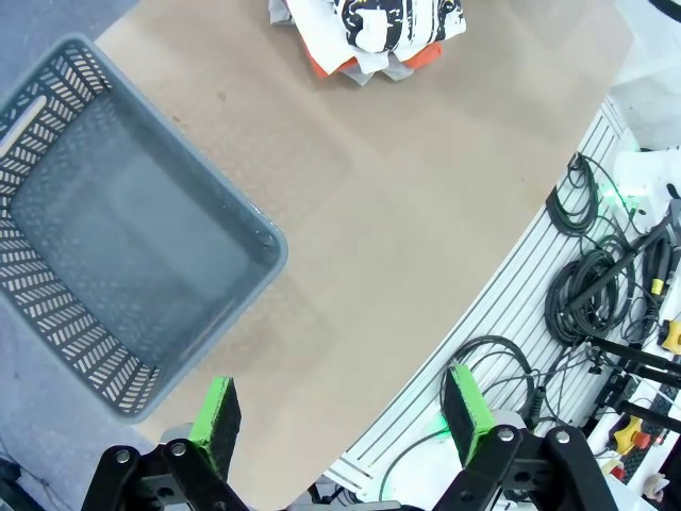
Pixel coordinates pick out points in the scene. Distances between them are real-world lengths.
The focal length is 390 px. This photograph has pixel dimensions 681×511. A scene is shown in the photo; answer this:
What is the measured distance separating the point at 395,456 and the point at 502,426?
634mm

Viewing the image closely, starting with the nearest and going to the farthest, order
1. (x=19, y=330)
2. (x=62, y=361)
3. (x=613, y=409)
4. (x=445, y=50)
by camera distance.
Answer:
(x=62, y=361) < (x=445, y=50) < (x=613, y=409) < (x=19, y=330)

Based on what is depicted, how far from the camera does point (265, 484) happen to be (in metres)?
0.439

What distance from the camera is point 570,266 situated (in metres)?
0.696

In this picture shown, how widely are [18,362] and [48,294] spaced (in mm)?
1261

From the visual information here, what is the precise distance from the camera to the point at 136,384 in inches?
13.46

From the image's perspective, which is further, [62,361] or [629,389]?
[629,389]

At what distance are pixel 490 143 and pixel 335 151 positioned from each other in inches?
8.74

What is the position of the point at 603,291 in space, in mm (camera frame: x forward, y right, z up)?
(726, 599, -79)

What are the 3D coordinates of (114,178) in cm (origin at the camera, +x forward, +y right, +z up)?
(37.9, -25.4, 8.8)

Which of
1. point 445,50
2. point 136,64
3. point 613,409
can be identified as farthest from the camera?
point 613,409

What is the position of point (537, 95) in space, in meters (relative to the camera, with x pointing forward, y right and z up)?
(0.512, 0.312, 0.252)

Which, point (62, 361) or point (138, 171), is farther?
point (138, 171)

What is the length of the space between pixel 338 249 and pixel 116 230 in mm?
259

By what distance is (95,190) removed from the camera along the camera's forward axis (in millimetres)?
373

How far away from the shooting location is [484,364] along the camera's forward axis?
26.28 inches

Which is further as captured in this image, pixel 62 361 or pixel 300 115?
pixel 300 115

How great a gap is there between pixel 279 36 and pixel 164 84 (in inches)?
5.92

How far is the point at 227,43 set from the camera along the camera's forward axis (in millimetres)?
402

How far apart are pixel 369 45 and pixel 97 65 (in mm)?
276

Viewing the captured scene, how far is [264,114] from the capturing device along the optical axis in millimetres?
418

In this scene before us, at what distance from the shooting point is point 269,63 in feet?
1.364

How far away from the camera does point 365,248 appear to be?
455 millimetres
